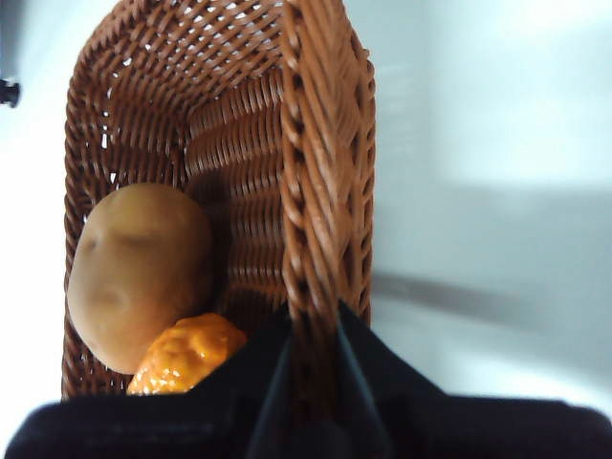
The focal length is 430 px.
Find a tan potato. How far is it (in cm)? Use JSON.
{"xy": [133, 268], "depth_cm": 18.9}
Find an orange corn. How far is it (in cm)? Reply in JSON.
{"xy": [186, 354], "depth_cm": 17.4}
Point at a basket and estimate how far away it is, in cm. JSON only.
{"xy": [325, 172], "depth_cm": 11.2}
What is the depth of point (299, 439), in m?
0.09
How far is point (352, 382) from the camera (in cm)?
9.5
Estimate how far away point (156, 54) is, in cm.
22.1
